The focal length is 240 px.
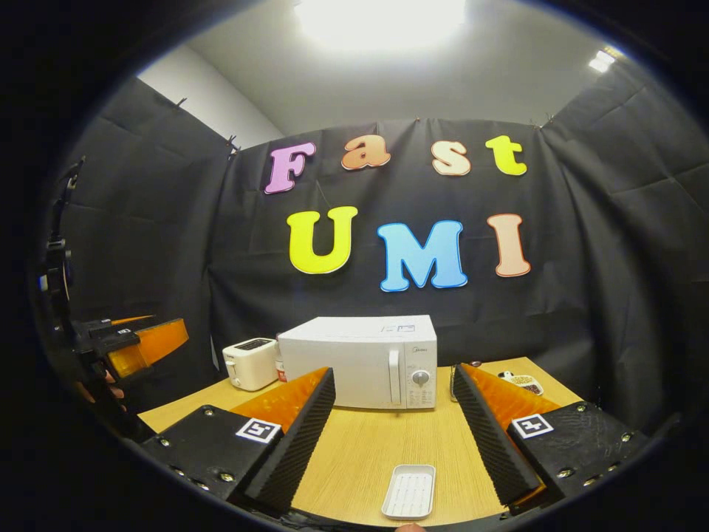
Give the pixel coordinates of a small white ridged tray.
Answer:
(410, 490)

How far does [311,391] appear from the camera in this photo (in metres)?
0.114

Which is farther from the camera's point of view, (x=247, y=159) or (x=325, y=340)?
(x=247, y=159)

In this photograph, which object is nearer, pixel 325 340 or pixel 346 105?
pixel 325 340

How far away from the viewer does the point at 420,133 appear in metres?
1.009

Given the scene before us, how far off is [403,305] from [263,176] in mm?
1026

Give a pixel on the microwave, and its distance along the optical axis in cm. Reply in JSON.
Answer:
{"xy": [353, 362], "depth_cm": 52.9}

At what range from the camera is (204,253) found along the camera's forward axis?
1.041m

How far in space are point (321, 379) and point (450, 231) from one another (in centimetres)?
90.0

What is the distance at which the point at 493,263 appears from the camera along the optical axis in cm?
82.7

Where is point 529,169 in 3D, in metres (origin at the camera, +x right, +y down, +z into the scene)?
(0.819, -0.551, 0.825)

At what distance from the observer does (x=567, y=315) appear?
0.652m

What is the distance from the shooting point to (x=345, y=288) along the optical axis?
0.954 meters

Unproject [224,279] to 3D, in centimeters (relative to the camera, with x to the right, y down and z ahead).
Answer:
(-64.1, 7.0, 103.6)

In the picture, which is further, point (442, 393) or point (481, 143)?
point (481, 143)

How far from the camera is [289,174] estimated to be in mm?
1108

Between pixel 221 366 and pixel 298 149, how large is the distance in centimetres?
132.4

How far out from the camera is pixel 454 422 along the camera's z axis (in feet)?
1.303

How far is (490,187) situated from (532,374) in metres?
0.892
